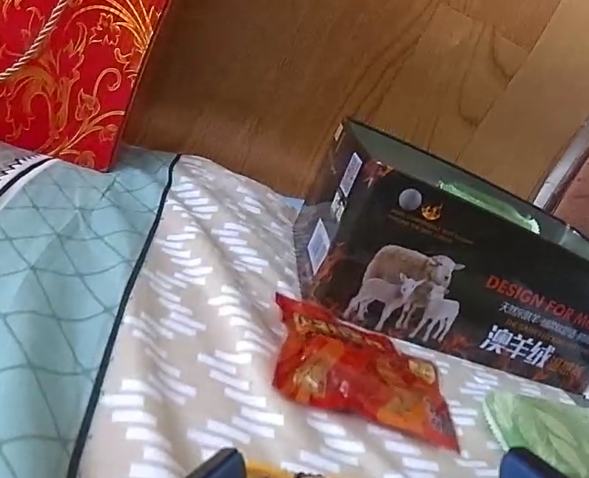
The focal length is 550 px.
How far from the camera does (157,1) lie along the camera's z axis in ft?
0.979

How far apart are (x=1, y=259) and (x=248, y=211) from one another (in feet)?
0.591

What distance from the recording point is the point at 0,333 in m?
0.164

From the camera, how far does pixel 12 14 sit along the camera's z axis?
28.4cm

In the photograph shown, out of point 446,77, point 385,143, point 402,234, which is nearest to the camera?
point 402,234

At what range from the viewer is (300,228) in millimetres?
356

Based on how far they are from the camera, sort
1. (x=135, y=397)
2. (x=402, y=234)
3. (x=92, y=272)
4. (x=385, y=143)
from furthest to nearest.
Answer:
(x=385, y=143) → (x=402, y=234) → (x=92, y=272) → (x=135, y=397)

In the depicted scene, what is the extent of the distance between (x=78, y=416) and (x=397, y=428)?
123 mm

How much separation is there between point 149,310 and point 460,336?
167mm

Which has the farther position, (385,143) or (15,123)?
(385,143)

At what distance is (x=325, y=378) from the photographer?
21.4 centimetres

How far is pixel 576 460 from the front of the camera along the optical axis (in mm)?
205

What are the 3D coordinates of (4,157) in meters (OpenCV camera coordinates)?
(-0.163, -0.051, 0.276)

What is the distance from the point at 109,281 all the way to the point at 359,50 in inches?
11.30

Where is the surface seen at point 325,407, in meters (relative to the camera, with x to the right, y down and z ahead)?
(0.011, 0.064, 0.203)

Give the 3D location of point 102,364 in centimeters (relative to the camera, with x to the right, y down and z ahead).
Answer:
(-6.8, 4.1, 18.2)

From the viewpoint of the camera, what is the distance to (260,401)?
0.196 m

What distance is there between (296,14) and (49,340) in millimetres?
319

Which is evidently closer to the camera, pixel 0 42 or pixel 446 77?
pixel 0 42

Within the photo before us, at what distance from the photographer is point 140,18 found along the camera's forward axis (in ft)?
0.989

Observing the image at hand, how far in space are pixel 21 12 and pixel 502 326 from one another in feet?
1.116

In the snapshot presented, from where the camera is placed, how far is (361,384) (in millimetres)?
217

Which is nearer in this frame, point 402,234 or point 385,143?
point 402,234
